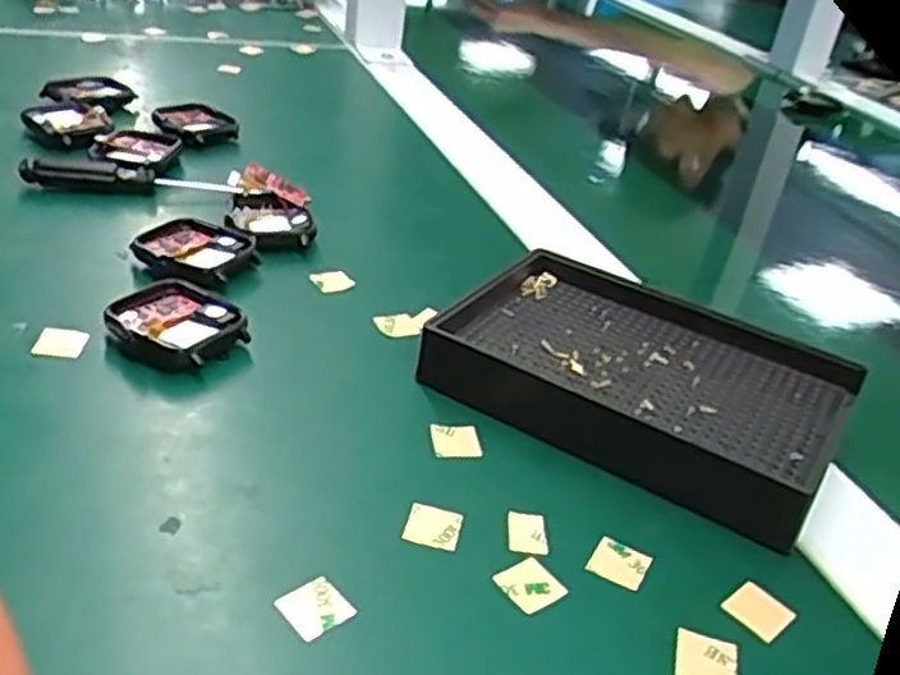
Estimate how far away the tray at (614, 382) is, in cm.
31.1
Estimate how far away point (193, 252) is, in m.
0.355
